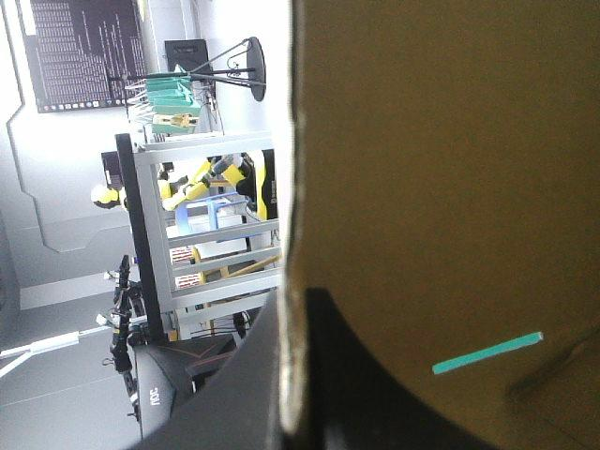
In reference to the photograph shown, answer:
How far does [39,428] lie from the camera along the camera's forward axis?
267.3 centimetres

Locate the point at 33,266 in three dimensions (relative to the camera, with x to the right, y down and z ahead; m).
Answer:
(-2.161, 0.534, 3.850)

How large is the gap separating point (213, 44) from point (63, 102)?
125.0cm

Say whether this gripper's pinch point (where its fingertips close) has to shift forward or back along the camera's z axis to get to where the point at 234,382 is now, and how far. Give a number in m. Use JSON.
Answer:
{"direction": "back", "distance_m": 0.044}

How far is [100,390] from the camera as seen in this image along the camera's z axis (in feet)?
9.54

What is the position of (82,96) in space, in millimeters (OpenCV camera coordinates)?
(-1662, -826, 3644)

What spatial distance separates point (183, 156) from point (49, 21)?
2.79m

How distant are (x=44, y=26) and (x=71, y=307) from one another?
220.8 cm

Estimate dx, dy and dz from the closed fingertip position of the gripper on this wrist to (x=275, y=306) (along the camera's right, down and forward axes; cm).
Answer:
(-0.6, -0.8, -1.6)

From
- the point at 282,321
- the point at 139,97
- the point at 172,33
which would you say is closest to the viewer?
the point at 282,321

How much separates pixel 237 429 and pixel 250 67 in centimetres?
336.6

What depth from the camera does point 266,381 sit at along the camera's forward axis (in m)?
0.08

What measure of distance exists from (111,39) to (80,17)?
10.13 inches

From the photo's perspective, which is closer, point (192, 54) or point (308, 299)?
point (308, 299)

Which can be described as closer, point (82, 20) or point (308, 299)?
point (308, 299)

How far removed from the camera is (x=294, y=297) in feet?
0.36

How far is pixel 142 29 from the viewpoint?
3.75 m

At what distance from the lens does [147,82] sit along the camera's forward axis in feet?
8.72

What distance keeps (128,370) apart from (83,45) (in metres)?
2.88

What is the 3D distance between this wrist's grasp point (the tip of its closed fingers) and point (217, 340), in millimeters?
1347

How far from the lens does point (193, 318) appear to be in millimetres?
1496

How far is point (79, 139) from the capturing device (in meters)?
3.70

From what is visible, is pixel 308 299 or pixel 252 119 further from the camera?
pixel 252 119

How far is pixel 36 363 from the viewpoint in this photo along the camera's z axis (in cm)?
317.6

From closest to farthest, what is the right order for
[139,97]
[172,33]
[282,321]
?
1. [282,321]
2. [139,97]
3. [172,33]

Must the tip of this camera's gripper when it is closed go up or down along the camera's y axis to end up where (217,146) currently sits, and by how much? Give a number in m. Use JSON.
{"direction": "up", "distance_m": 0.211}

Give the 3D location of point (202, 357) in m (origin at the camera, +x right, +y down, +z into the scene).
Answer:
(-0.262, 0.434, 1.296)
